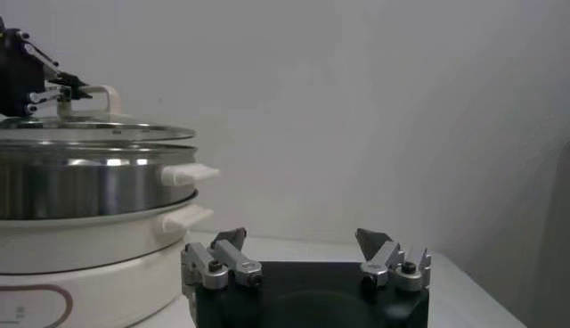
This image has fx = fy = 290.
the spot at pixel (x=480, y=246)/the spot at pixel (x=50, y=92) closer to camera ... The spot at pixel (x=50, y=92).
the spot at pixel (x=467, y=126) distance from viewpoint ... 64.1 centimetres.
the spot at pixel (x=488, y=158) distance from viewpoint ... 64.2 centimetres.
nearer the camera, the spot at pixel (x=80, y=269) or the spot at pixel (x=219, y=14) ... The spot at pixel (x=80, y=269).
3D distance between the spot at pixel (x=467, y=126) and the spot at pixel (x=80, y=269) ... 73.0 centimetres.
